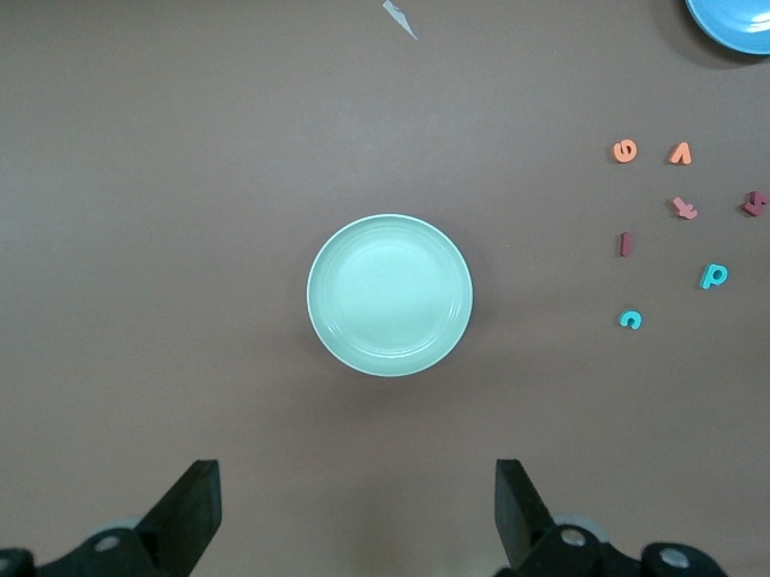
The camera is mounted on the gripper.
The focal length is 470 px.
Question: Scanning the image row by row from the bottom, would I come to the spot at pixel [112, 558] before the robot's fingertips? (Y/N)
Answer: Y

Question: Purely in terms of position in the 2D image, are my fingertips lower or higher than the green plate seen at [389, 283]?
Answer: lower

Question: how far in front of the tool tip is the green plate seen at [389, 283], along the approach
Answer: approx. 413 mm

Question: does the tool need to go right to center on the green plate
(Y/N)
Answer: Y

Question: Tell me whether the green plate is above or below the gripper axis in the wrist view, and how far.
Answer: up: 39 mm

